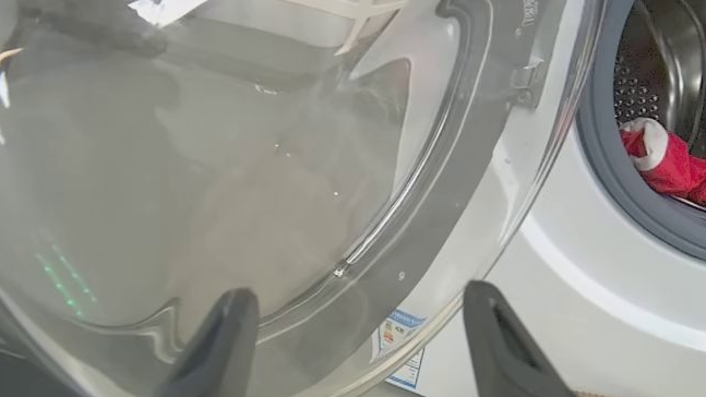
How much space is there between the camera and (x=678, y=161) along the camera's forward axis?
0.453 meters

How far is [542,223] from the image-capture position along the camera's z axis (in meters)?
0.459

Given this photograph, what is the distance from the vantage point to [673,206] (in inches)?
16.81

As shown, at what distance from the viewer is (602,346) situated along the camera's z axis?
0.478 metres

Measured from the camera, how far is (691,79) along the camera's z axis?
658 mm

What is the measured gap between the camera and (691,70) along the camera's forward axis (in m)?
0.654

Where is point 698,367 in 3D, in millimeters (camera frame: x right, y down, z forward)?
(300, 147, 450)

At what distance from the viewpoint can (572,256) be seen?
0.464 m

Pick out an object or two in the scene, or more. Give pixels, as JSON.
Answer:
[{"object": "door", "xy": [116, 99]}]

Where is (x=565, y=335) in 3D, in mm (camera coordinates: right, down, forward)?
(195, 127, 485)

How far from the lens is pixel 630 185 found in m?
0.420
